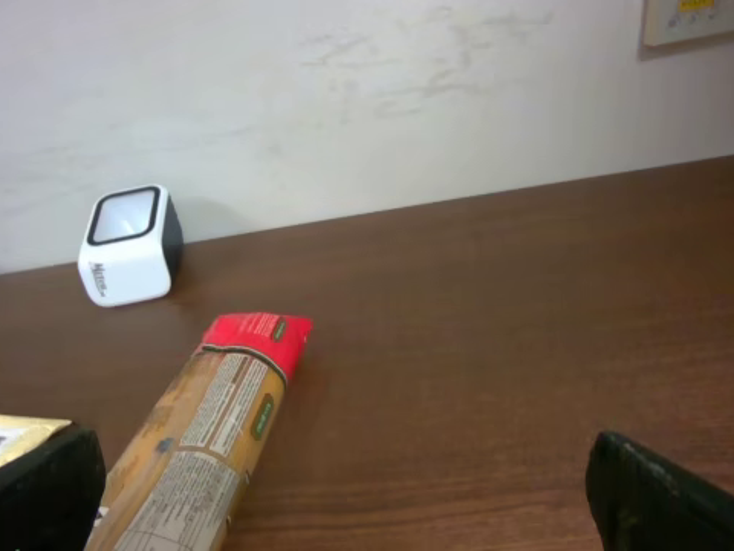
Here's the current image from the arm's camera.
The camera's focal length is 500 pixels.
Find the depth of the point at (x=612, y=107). approximately 58.9 centimeters
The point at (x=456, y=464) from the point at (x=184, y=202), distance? approximately 47.6 centimeters
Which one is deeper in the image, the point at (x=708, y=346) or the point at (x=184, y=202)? the point at (x=184, y=202)
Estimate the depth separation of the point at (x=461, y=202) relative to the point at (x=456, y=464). approximately 32.4 centimeters
